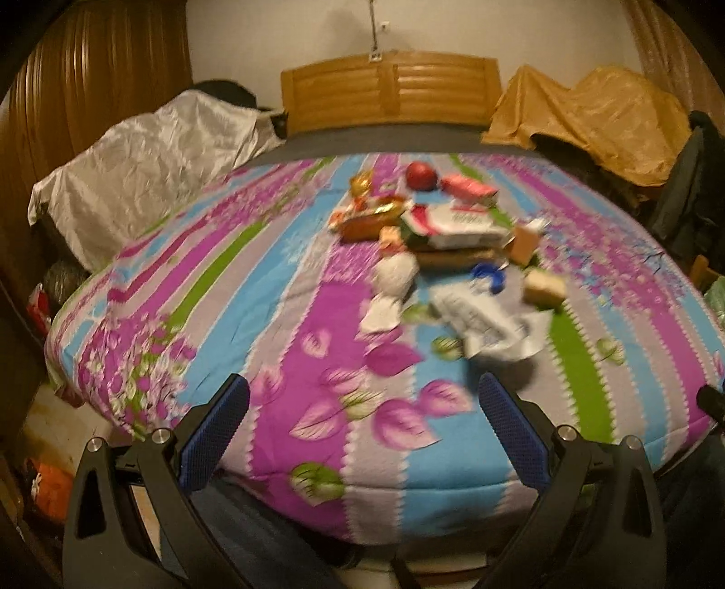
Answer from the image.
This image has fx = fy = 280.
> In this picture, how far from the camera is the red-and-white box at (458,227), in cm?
Depth: 31.2 cm.
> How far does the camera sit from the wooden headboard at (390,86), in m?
It's 1.433 m away.
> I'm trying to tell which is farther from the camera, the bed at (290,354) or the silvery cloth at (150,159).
The silvery cloth is more distant.
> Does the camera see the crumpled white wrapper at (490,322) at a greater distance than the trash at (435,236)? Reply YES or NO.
NO
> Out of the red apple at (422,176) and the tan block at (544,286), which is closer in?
Pretty sure it's the tan block.
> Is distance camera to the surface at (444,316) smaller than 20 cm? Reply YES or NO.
NO
